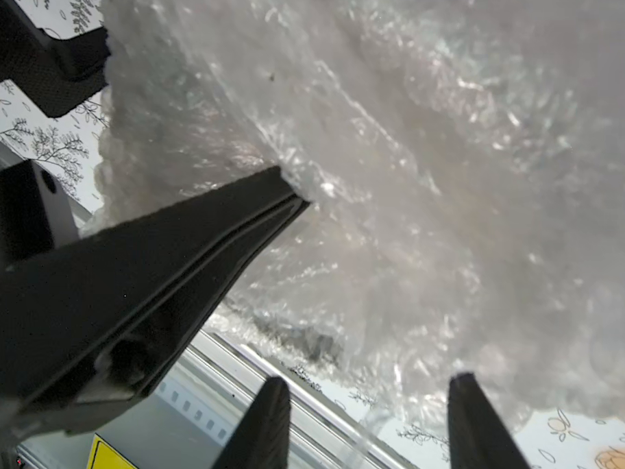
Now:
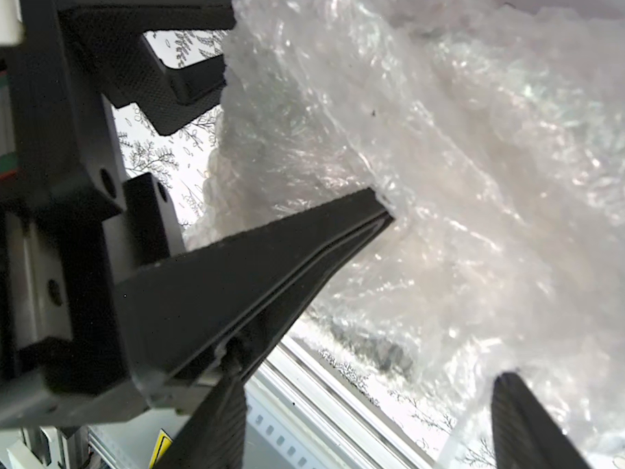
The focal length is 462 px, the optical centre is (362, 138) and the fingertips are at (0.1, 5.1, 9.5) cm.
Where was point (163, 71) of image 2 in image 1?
[42, 42]
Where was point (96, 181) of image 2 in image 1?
out of view
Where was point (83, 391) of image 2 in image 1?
out of view
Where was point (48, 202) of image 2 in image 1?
out of view
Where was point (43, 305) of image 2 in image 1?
out of view
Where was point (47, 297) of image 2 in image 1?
out of view
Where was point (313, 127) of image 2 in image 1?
[209, 97]
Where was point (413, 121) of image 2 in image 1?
[318, 85]
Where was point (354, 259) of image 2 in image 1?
[272, 244]
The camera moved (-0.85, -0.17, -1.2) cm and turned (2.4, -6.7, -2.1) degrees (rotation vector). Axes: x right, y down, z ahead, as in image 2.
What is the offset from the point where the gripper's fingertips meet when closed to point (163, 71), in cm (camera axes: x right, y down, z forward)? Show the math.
Same point in image 1: (42, 42)
Lens distortion: small
With the camera's turn undone = (42, 42) rotated by (-2.4, 6.7, 2.1) degrees = (121, 58)
Disparity in x = 121 - 163 = -42 px
Pixels from centre = 121 - 362 = -241 px
Depth = (focal length * move right - pixels from centre * move ahead) / disparity = (462 * (-0.85) - (-241) * (-1.2)) / (-42) = (-392.7 - 289.2) / (-42) = -681.9 / (-42) = 16.2 cm
Right of the camera ~ -7.0 cm
Down from the camera ~ -2.2 cm
From the fingertips = (right, down, depth) - fingertips = (-7.0, -2.2, 16.2) - (0.1, 5.1, 9.5) = (-7.1, -7.3, 6.7) cm
Would the fingertips close on that exact spot? no
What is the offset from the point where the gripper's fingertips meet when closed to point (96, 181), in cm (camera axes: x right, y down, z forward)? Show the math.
Same point in image 1: out of view, so can't triangulate
Estimated depth ~ 10.7 cm
Right of the camera = (x - centre x) * depth / focal length = (96 - 362) * 10.7 / 462 = -6.2 cm
Down from the camera = (y - centre y) * depth / focal length = (181 - 138) * 10.7 / 462 = 1.0 cm
From the fingertips = (right, down, depth) - fingertips = (-6.2, 1.0, 10.7) - (0.1, 5.1, 9.5) = (-6.3, -4.1, 1.2) cm
Would the fingertips close on that exact spot? no
